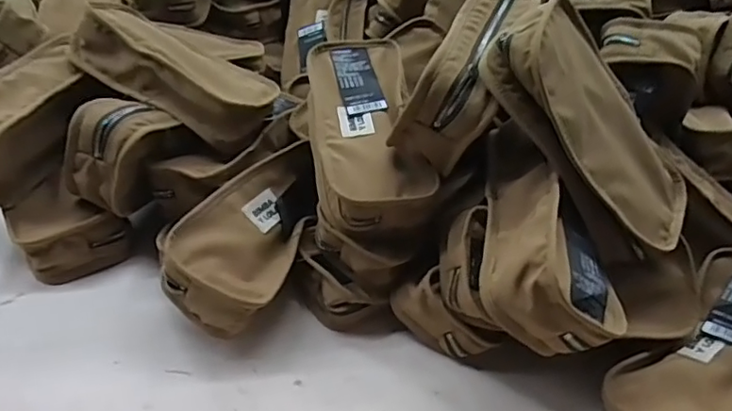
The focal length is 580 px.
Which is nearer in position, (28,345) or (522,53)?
(522,53)

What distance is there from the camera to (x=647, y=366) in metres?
0.412

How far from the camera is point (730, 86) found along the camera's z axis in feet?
1.916

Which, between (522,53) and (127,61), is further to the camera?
(127,61)

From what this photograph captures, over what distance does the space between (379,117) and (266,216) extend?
0.412 feet

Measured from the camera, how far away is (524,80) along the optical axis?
14.63 inches

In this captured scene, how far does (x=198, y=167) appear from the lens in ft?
1.627

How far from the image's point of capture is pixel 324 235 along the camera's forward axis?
46.4cm

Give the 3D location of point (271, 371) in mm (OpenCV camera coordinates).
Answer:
(-73, 128, 444)

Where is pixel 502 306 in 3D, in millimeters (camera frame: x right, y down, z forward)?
(85, 64, 363)

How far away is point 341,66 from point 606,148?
242 millimetres

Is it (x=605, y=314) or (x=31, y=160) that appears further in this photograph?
(x=31, y=160)

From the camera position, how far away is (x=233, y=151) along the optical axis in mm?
518

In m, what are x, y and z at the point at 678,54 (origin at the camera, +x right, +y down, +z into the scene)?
(0.260, -0.126, 0.481)

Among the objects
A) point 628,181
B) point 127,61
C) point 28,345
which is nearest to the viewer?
point 628,181

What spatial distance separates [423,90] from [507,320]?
0.527 ft

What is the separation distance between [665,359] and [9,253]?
1.780ft

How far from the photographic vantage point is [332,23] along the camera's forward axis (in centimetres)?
71.5

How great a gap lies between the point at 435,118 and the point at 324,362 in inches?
8.16

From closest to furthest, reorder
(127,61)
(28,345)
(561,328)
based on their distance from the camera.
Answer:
(561,328), (28,345), (127,61)

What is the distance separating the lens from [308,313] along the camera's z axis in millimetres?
490

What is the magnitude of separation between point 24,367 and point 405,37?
44.8 cm

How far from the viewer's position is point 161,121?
0.497 m
